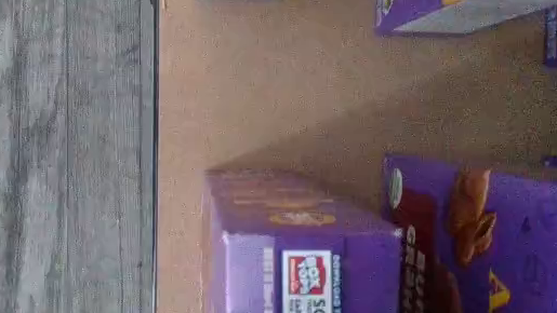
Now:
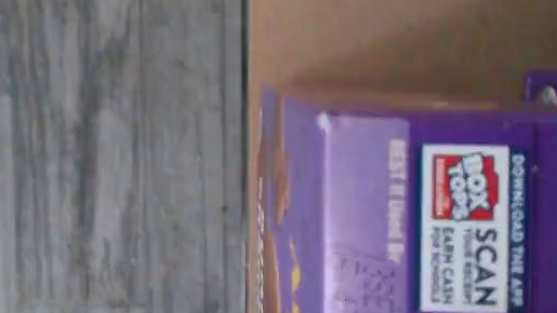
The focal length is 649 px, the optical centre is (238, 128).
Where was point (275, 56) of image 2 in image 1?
[181, 139]
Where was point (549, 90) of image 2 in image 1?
[397, 171]
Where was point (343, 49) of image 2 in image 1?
[237, 134]
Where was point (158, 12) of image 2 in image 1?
[83, 94]
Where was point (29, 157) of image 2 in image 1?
out of view
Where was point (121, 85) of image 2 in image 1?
[48, 157]
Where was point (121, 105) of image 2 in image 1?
[48, 174]
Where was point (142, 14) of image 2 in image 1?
[68, 95]
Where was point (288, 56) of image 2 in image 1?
[192, 139]
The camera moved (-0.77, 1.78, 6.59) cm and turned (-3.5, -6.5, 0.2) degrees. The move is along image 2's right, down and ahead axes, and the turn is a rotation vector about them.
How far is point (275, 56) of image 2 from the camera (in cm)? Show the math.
In image 1: (181, 139)
Lens distortion: small
With the camera's turn undone = (181, 139) rotated by (3.5, 6.5, -0.2) degrees = (255, 99)
Shift in y = 99 - 56 = 43 px
Pixels from centre = 99 - 128 = -29 px
Depth = (focal length * move down - pixels from centre * move ahead) / shift = (649 * 1.78 - (-29) * 6.59) / 43 = (1155.22 - (-191.11)) / 43 = 1346.33 / 43 = 31.3 cm
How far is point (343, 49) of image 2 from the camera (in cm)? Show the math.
In image 1: (237, 134)
Lens distortion: small
With the camera's turn undone = (237, 134) rotated by (3.5, 6.5, -0.2) degrees = (311, 94)
Shift in y = 94 - 49 = 45 px
Pixels from centre = 94 - 128 = -34 px
Depth = (focal length * move down - pixels from centre * move ahead) / shift = (649 * 1.78 - (-34) * 6.59) / 45 = (1155.22 - (-224.06)) / 45 = 1379.28 / 45 = 30.7 cm
